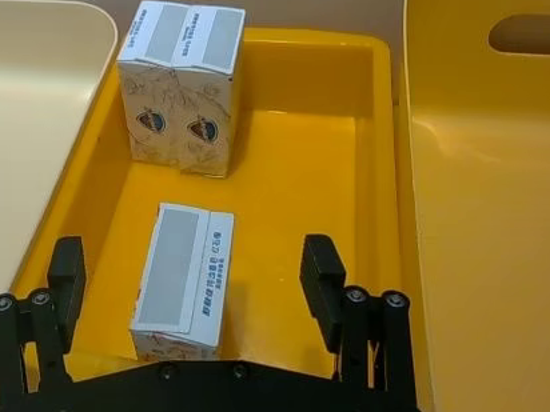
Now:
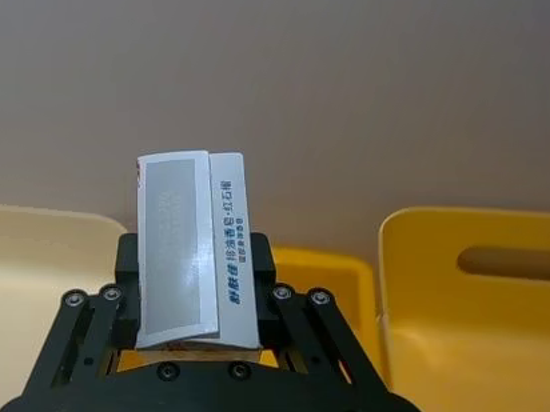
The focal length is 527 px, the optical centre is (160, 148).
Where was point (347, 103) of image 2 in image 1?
out of view
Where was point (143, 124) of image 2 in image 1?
out of view
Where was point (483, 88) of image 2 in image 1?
out of view
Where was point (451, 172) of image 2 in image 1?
out of view
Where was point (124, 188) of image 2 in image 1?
out of view
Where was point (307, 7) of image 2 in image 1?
out of view
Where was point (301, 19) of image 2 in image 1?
out of view
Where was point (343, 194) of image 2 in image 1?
out of view
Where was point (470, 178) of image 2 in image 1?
out of view
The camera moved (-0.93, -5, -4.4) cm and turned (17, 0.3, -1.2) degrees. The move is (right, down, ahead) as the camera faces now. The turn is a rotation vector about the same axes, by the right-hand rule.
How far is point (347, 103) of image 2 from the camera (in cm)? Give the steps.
Match in image 1: out of view, so can't triangulate
Depth by eye: about 34.3 cm
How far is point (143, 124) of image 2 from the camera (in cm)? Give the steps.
Match in image 1: out of view, so can't triangulate
Depth by eye: about 39.4 cm
